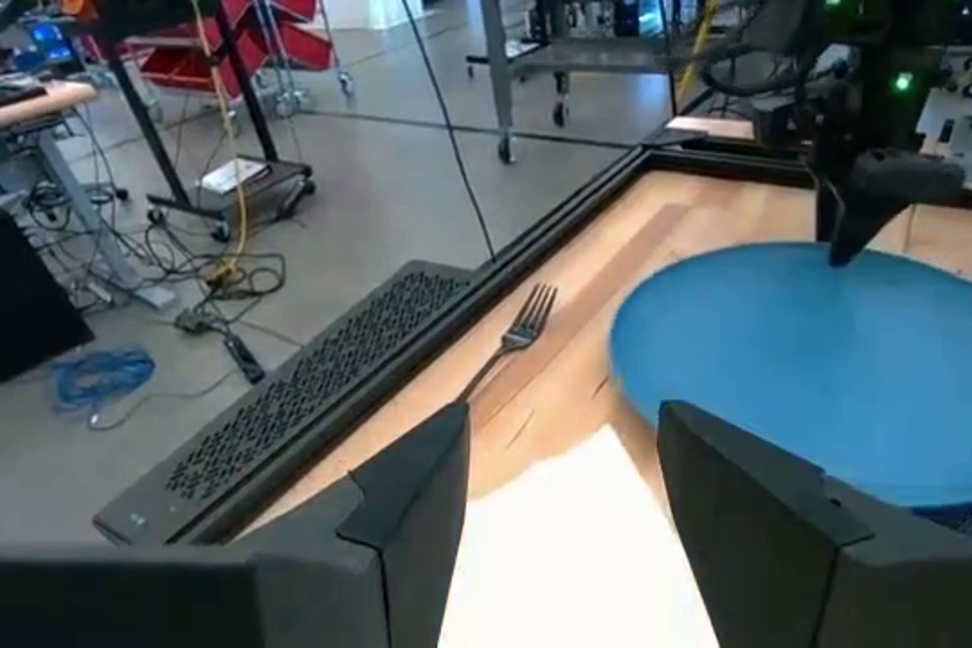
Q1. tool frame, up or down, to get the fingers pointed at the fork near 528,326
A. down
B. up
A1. A. down

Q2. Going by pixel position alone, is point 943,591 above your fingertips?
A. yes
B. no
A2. B. no

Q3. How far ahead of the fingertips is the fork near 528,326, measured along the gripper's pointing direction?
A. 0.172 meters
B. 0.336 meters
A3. B. 0.336 meters

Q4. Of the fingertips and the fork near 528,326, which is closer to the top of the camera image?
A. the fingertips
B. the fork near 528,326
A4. B. the fork near 528,326

